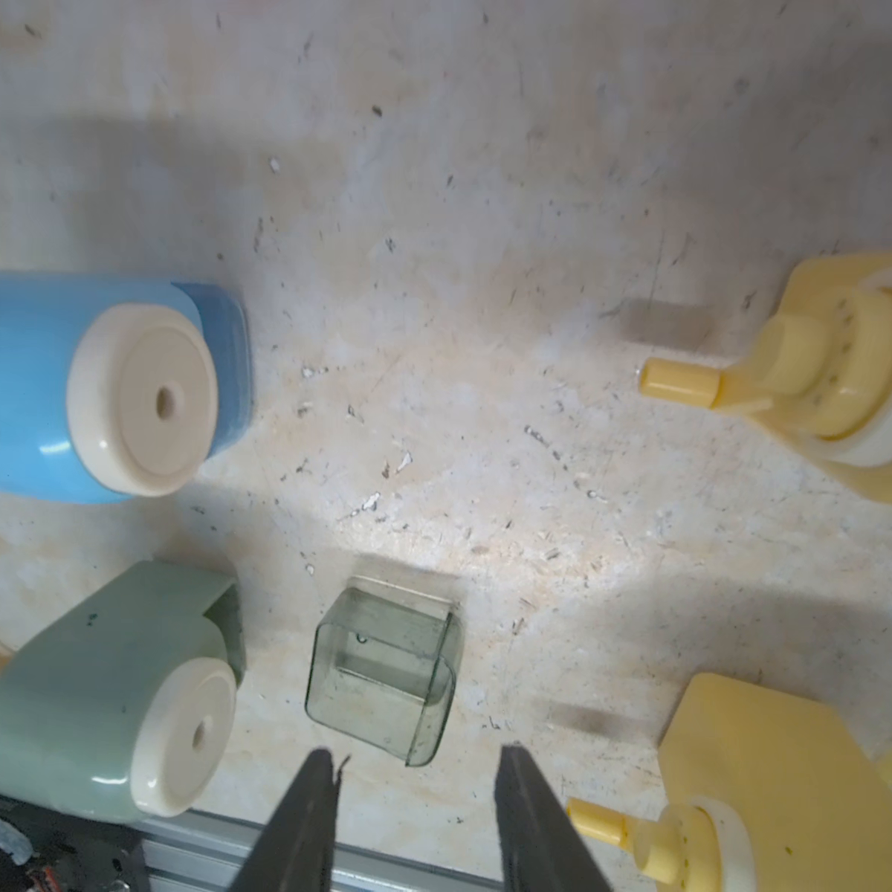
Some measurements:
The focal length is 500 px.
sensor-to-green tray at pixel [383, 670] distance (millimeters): 220
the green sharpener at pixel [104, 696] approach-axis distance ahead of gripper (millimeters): 48
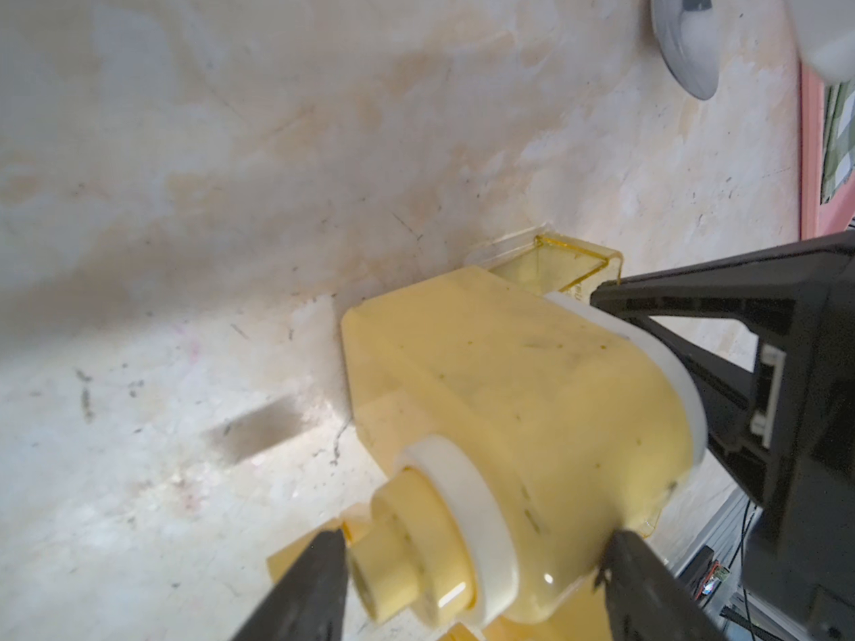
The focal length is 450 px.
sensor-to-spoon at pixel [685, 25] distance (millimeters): 179
